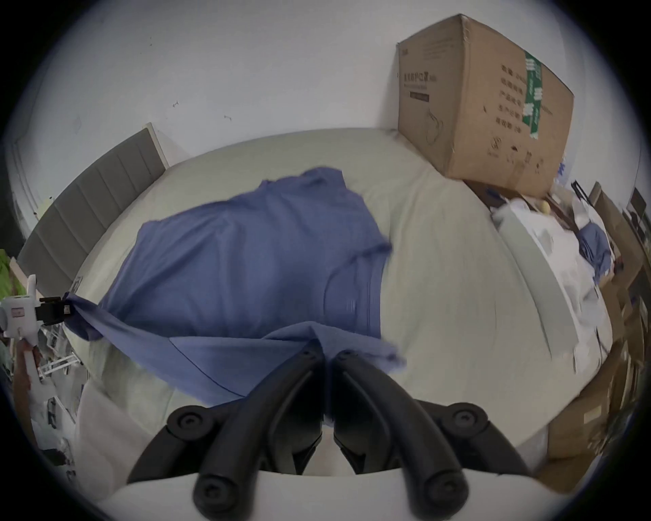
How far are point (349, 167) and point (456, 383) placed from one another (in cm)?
52.4

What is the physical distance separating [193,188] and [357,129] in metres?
0.795

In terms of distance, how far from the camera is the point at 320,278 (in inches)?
10.35

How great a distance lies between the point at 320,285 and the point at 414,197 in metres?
0.288

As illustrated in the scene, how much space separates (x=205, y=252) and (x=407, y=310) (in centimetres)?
35.0

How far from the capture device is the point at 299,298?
24.6 cm

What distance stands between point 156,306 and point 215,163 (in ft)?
2.318

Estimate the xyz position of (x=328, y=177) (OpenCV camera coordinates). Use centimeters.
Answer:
(0.7, -17.9, 39.2)

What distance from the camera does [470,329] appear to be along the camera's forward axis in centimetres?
19.4

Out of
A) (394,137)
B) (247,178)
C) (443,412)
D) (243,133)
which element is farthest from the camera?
(243,133)

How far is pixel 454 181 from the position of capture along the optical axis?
1.444 feet

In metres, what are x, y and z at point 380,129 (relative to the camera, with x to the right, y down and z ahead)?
(0.286, -0.673, 0.819)

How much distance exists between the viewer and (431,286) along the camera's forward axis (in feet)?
0.793

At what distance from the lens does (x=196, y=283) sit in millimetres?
275

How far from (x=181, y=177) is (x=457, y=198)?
41.84 inches

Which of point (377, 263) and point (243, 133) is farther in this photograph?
point (243, 133)

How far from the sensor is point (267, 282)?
264mm

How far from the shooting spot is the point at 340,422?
0.077m

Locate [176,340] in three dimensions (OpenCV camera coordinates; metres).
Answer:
(-0.165, 0.088, 0.162)

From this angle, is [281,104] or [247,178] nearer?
[247,178]

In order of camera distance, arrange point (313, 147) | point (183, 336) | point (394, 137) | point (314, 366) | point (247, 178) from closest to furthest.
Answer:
point (314, 366)
point (183, 336)
point (247, 178)
point (313, 147)
point (394, 137)

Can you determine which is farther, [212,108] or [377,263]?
[212,108]

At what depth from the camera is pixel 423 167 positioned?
48.7 centimetres
